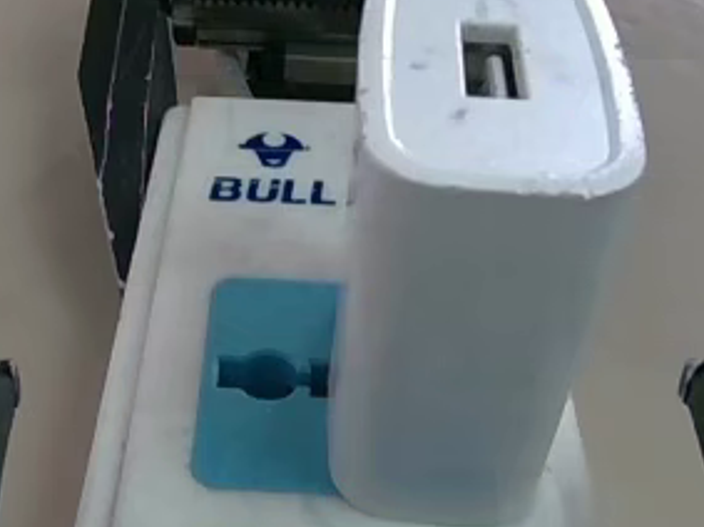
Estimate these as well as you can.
In this picture, how far from the camera is the charger at (478, 219), in centimetres?
=> Roughly 8.5 centimetres from the viewpoint.
Compare the depth of the surface at (431, 90) and the surface at (157, 26); which is closer to the camera?
=> the surface at (431, 90)
how far away is the surface at (466, 287) from the camera in this shot
In centimetres, please.
=> It's roughly 8.9 centimetres from the lens.
Estimate depth: the surface at (143, 523). In centimetres, please.
=> The camera is 10.2 centimetres from the surface at (143, 523).
Checking: how far is the charger at (478, 219) from the surface at (157, 26), in centimetres?
=> 11.2 centimetres
Camera-to-surface at (421, 11) range, in centimetres?
=> Depth: 10.4 centimetres.
